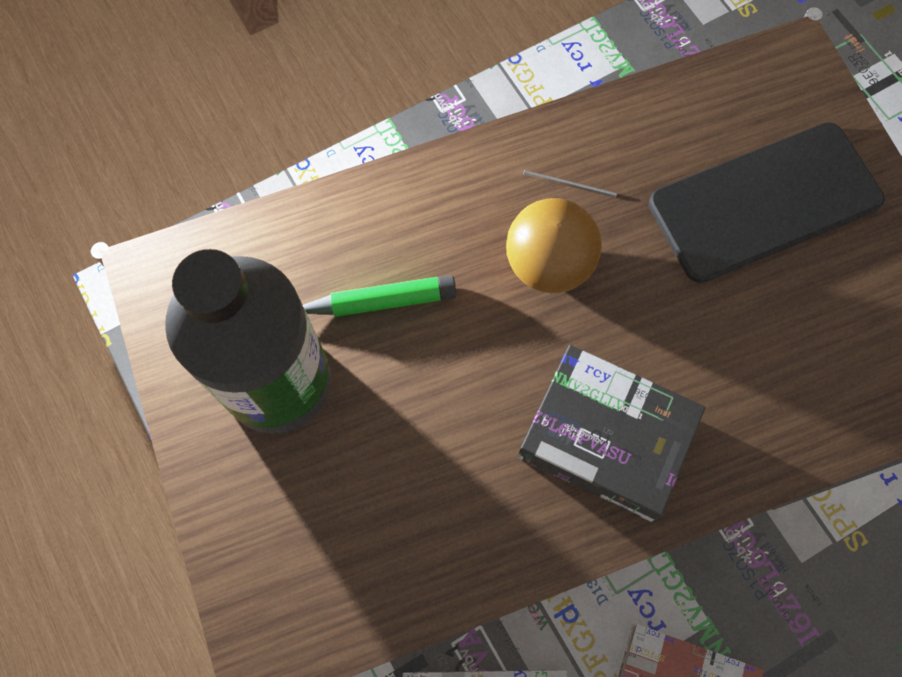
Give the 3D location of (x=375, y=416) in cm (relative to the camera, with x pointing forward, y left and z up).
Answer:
(52.0, 4.5, -4.7)

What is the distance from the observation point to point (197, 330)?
394 millimetres

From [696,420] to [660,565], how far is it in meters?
0.513

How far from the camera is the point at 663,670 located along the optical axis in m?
0.897

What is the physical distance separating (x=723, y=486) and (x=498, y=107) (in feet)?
2.448

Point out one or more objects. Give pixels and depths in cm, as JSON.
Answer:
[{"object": "ball", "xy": [553, 245], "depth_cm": 49.5}]

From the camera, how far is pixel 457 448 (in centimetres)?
51.3

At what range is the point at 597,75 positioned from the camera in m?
1.151

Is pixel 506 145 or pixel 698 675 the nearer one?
pixel 506 145

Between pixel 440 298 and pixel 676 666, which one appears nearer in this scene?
pixel 440 298

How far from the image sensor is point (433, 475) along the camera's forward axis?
20.01 inches

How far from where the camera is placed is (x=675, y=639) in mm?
906

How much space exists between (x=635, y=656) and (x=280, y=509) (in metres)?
0.544

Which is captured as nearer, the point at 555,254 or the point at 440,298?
the point at 555,254

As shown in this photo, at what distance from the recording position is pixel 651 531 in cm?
49.8

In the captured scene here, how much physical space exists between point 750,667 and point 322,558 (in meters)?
0.595

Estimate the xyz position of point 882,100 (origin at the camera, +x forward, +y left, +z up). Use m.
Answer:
(1.138, -0.564, 0.310)

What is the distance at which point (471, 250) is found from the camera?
0.553m
